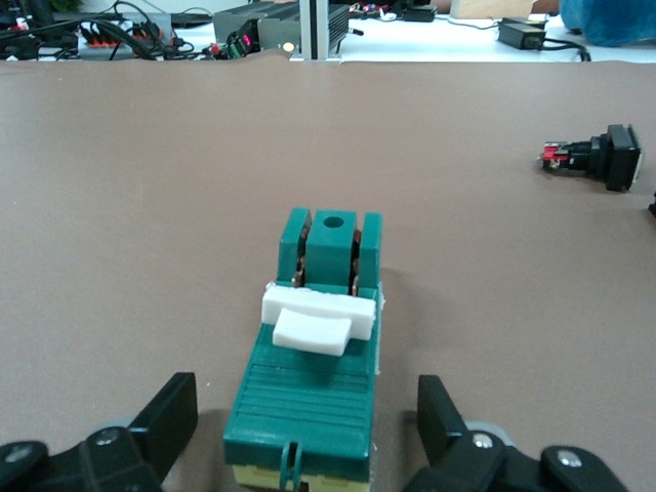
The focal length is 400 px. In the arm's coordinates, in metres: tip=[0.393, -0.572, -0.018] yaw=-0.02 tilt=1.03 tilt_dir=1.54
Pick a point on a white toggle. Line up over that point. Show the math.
White toggle: pixel (312, 323)
Where the gripper would land: (306, 400)
Error right in the image ≈ 0.004 m
Error up in the image ≈ -0.006 m, ignoring height (the point only appears above the landing spot because of the viewpoint)
Image right, in the arm's axes = (cos(yaw), sin(yaw)) = (cos(-0.02), sin(-0.02)) = (1.000, -0.020)
Image up, in the arm's axes = (-sin(yaw), cos(yaw)) = (0.020, 1.000)
Move = error right × image right + error up × image up = 0.004 × (1.000, -0.020) + (-0.006) × (0.020, 1.000) = (0.004, -0.006) m
Target = tip + move = (0.393, -0.572) + (0.004, -0.006) = (0.397, -0.578) m
Length of the move = √(0.004² + (-0.006)²) = 0.007 m
Lined up before moving (within 0.02 m)? 0.007 < 0.02, so yes
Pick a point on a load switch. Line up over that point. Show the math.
Load switch: pixel (308, 400)
Where the gripper would land: (306, 400)
Error right in the image ≈ 0.003 m
Error up in the image ≈ -0.025 m
Image right, in the arm's axes = (cos(yaw), sin(yaw)) = (cos(-0.02), sin(-0.02)) = (1.000, -0.020)
Image up, in the arm's axes = (-sin(yaw), cos(yaw)) = (0.020, 1.000)
Move = error right × image right + error up × image up = 0.003 × (1.000, -0.020) + (-0.025) × (0.020, 1.000) = (0.003, -0.025) m
Target = tip + move = (0.393, -0.572) + (0.003, -0.025) = (0.396, -0.597) m
Length of the move = √(0.003² + (-0.025)²) = 0.025 m
Lined up before moving (within 0.02 m)? 0.025 ≥ 0.02, so no
